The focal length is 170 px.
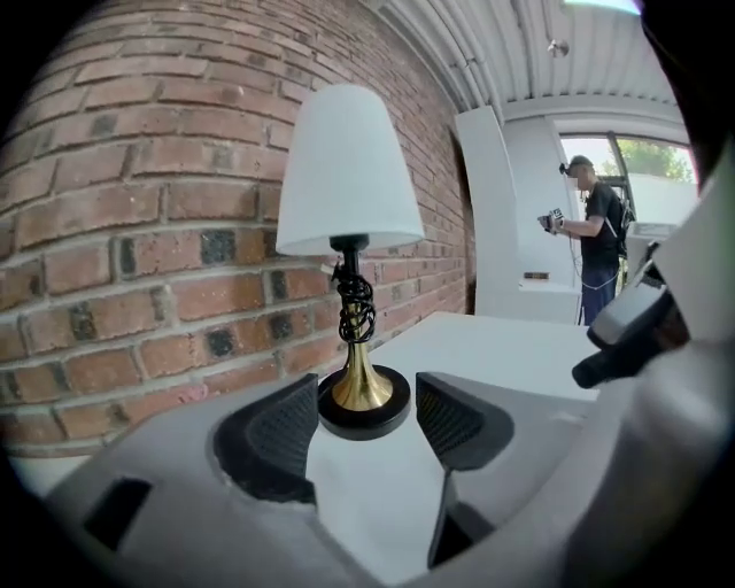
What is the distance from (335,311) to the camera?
11.94 inches

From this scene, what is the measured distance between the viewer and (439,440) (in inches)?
2.43

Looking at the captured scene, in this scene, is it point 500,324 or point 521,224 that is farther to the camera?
point 521,224

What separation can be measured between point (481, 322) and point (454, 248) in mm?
459

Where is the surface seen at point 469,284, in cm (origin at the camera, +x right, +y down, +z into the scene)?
(66.4, -5.0, 106.1)

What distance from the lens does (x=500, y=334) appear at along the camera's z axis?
0.376m

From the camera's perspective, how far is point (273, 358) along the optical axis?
0.224 meters

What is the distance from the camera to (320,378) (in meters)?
0.282

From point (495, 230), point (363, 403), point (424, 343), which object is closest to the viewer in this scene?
point (363, 403)

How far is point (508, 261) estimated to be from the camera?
80.8cm

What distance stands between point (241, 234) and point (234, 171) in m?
0.087

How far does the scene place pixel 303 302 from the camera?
257 millimetres

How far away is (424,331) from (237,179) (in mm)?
508

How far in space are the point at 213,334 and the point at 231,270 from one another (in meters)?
0.082

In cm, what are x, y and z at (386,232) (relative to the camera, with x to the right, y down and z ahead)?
(1.3, -4.5, 12.9)

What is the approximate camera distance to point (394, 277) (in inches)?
16.91

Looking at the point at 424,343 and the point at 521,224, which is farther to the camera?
the point at 521,224

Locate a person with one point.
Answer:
(598, 252)
